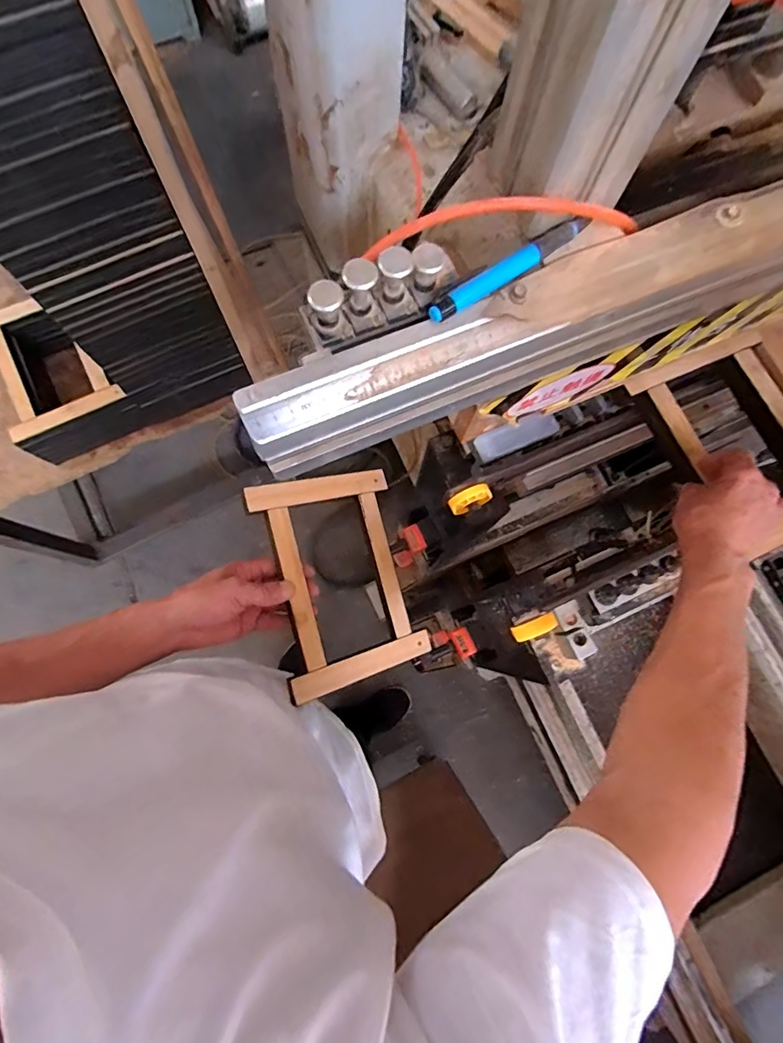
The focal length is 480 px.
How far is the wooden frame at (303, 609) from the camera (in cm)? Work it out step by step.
Opposite edges: (315, 478), (364, 680)
True span across the line of sight ≈ 24.6 cm
Span in pixels = √((364 − 315)² + (680 − 478)²) = 208 px
Distance from the camera = focal length × true span / span in pixels = 480 × 24.6 / 208 = 56.8 cm
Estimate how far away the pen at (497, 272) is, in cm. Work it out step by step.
Opposite edges: (429, 318), (584, 224)
True span across the line of sight ≈ 11.1 cm
Span in pixels = √((584 − 429)² + (318 − 224)²) = 181 px
Distance from the camera = focal length × true span / span in pixels = 480 × 11.1 / 181 = 29.4 cm
